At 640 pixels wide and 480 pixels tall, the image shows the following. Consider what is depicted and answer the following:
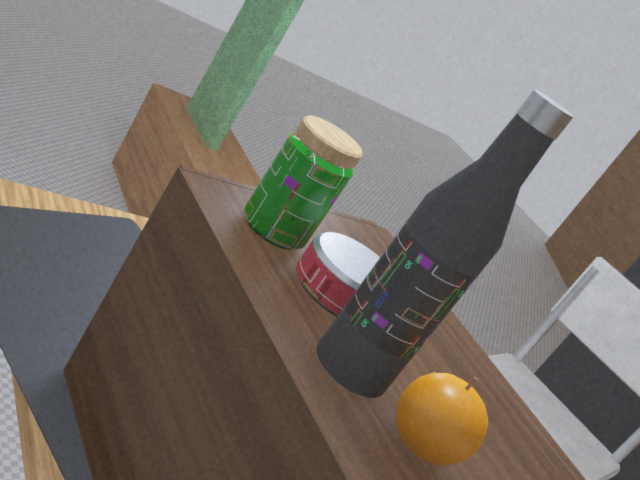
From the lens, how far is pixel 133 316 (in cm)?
67.6

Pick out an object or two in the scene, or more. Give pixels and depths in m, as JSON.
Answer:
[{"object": "jar", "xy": [302, 183], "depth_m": 0.614}]

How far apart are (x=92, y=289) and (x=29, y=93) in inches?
92.26

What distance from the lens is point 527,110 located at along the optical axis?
46.1 cm

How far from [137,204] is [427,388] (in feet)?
7.361

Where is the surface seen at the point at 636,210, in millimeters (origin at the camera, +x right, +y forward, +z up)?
(1990, 4764, 185)

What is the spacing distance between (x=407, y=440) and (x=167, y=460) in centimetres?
20.6

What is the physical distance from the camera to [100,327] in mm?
720

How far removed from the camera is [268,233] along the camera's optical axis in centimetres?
63.4

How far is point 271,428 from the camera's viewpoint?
504 mm

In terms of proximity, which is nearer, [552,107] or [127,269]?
[552,107]

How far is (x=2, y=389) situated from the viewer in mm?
1708

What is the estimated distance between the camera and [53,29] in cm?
367.5

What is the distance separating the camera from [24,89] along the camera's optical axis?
9.781 ft

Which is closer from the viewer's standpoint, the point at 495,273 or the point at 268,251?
the point at 268,251

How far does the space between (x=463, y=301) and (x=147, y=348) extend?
10.625 feet

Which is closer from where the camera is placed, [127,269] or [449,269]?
[449,269]

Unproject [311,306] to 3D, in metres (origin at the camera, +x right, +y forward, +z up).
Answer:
(-0.007, 0.594, -0.052)
